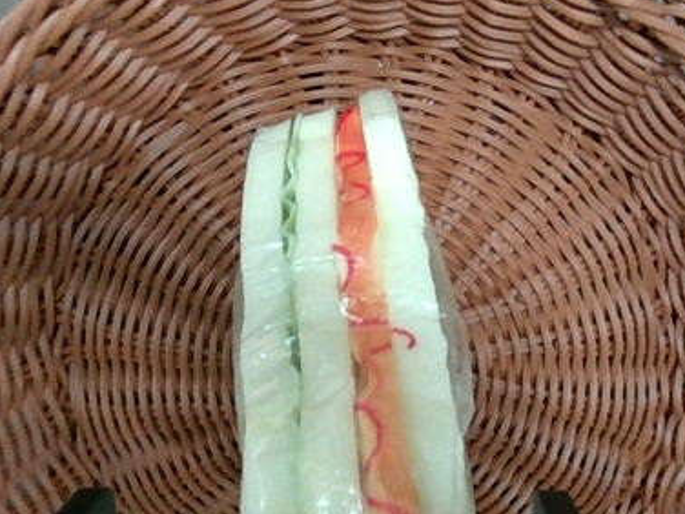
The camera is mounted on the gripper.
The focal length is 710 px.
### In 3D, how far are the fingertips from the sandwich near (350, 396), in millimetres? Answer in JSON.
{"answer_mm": 30}

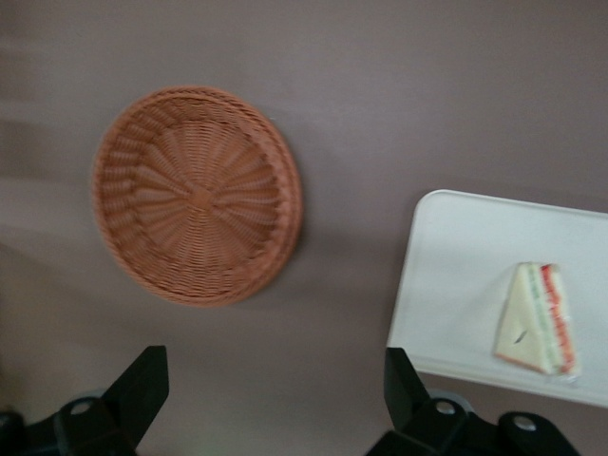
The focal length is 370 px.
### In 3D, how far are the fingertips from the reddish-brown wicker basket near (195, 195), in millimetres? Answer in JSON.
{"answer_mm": 406}

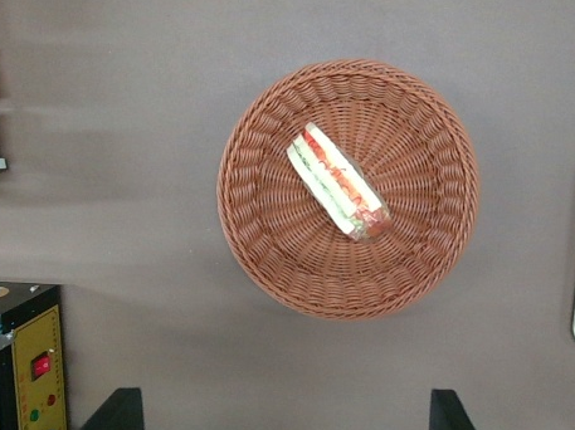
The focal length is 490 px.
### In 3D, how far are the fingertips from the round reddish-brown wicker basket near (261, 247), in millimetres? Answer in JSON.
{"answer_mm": 430}

